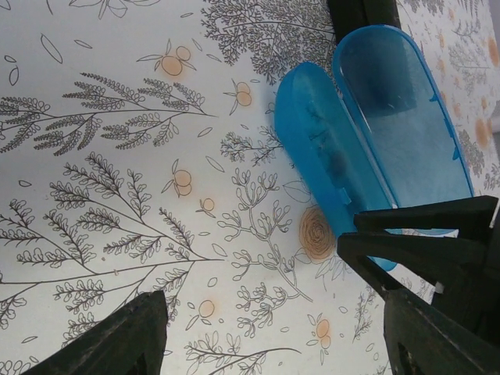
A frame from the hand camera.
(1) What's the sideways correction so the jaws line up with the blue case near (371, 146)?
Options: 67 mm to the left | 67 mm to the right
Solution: 67 mm to the right
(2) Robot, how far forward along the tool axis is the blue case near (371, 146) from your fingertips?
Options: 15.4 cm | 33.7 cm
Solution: 15.4 cm
